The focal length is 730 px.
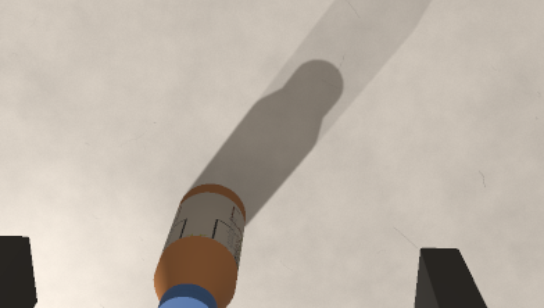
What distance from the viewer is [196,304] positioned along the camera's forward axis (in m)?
0.35

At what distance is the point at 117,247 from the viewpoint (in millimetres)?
491

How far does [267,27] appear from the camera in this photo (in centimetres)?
44.0

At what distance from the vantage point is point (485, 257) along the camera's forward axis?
1.596ft

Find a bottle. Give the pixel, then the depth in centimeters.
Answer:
(199,265), 37.9 centimeters

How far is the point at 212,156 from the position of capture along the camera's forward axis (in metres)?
0.47
